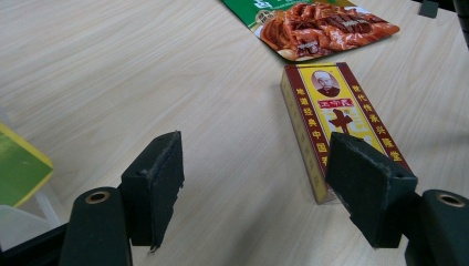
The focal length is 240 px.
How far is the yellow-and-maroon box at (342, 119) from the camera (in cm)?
18.4
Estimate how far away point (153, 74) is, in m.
0.237
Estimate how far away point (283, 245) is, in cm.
14.6
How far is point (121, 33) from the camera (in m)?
0.279
